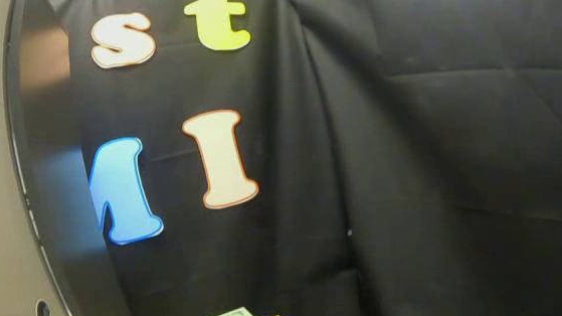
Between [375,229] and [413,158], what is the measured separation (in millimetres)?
242

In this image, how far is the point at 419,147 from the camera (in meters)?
0.73

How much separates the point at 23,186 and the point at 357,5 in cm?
90.7

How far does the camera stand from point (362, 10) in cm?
80.5

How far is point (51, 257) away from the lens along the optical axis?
285 mm

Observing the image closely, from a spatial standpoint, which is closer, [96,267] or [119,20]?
[96,267]

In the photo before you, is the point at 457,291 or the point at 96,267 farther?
the point at 457,291

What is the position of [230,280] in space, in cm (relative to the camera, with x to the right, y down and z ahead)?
(-13.4, 36.8, 79.7)

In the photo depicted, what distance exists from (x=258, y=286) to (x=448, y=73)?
31.46 inches

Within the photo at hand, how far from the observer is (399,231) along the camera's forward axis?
2.517 ft

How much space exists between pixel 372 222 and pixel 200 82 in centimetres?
63.1

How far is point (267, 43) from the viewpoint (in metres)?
0.96

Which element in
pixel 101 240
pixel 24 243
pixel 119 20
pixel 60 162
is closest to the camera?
pixel 24 243

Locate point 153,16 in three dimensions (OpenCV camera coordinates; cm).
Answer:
(-34.2, -49.7, 81.3)

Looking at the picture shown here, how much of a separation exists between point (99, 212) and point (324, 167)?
61.1cm

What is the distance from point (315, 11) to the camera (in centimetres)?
92.6

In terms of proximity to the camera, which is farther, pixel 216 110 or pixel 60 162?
pixel 216 110

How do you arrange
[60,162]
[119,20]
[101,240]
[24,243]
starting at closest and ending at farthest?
[24,243] → [60,162] → [101,240] → [119,20]

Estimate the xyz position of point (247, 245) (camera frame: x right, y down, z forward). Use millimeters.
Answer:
(-88, 262, 828)

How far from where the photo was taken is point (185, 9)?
0.86m

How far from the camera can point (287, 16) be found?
98.4 cm

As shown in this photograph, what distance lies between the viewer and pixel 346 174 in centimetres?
88.6

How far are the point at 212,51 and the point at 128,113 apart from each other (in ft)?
1.03
